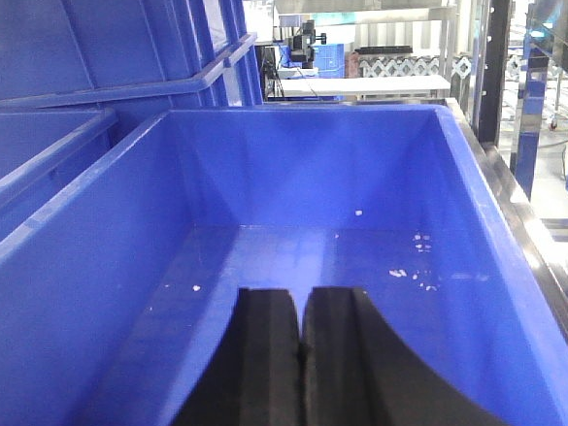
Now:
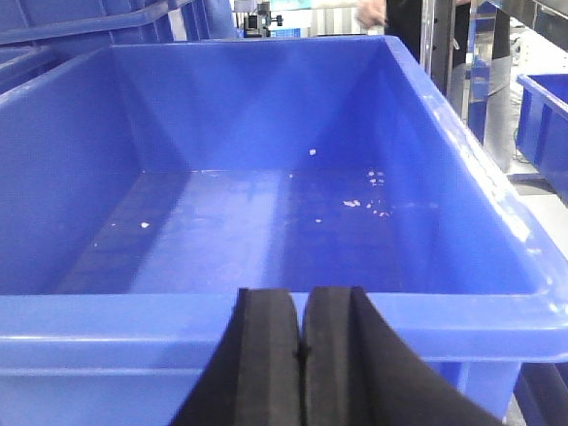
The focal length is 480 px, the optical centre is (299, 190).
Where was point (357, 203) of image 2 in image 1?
[403, 273]
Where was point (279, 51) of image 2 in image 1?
[329, 119]
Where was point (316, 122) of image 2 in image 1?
[363, 185]
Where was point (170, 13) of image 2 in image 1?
[224, 71]
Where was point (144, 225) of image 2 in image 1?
[195, 288]
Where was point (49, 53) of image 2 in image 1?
[112, 116]
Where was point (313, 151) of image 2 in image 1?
[359, 212]
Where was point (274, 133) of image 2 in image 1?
[321, 194]
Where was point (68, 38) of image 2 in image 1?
[130, 101]
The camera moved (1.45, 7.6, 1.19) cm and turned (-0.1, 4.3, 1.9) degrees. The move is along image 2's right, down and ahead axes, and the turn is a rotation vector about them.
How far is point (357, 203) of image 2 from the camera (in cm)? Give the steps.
Same point in image 1: (403, 273)
Lens distortion: small
Without the rotation = (403, 273) rotated by (0.1, -4.3, -1.9) degrees = (368, 268)
Disparity in y = 268 - 203 = 65 px
Pixels from centre = 268 - 190 = 78 px
Depth = (focal length · move down - pixels from centre · move ahead) / disparity = (480 · 7.6 - 78 · 1.19) / 65 = (3648 - 92.82) / 65 = 3555.18 / 65 = 54.7 cm
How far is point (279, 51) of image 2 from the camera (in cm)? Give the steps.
Same point in image 1: (329, 119)
Lens distortion: small
Without the rotation = (329, 119) rotated by (0.1, -4.3, -1.9) degrees = (291, 118)
Disparity in y = 118 - 51 = 67 px
Pixels from centre = 118 - 190 = -72 px
Depth = (focal length · move down - pixels from centre · move ahead) / disparity = (480 · 7.6 - (-72) · 1.19) / 67 = (3648 - (-85.68)) / 67 = 3733.68 / 67 = 55.7 cm
